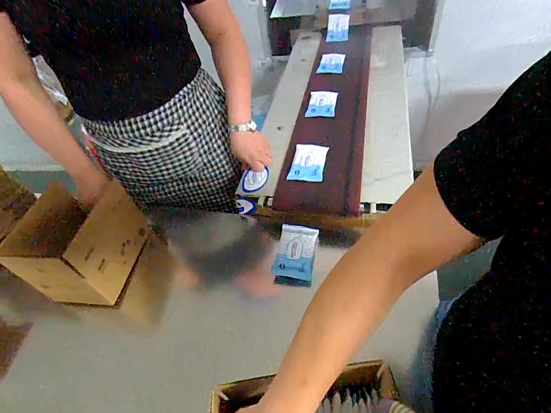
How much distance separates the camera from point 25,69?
712 mm

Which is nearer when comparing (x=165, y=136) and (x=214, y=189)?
(x=165, y=136)

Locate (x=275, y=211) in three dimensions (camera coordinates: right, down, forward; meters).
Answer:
(0.001, 0.014, 0.857)

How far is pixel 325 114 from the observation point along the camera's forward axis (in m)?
1.064

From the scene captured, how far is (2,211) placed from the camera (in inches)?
41.44

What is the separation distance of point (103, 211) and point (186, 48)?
0.497m

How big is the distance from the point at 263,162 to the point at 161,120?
28.5 centimetres

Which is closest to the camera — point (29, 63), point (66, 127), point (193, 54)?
point (29, 63)

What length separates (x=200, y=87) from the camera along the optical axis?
87.9cm

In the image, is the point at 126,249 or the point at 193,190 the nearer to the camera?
the point at 126,249

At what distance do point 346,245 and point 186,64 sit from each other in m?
0.635

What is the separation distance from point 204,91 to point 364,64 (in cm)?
57.3

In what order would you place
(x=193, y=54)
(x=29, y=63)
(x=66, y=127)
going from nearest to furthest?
1. (x=29, y=63)
2. (x=66, y=127)
3. (x=193, y=54)

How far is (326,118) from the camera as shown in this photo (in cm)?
106.7

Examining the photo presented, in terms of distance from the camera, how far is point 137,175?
91.7 cm

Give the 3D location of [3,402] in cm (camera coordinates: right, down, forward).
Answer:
(-72.4, 52.4, 84.5)

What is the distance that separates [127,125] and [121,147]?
0.211ft

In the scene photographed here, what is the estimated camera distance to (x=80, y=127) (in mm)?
821

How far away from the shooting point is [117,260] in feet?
2.604

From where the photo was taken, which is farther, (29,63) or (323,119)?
(323,119)

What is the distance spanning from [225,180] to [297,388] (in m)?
0.726

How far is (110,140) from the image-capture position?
0.818 meters

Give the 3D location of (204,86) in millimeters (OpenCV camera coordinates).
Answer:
(-200, -337, 891)
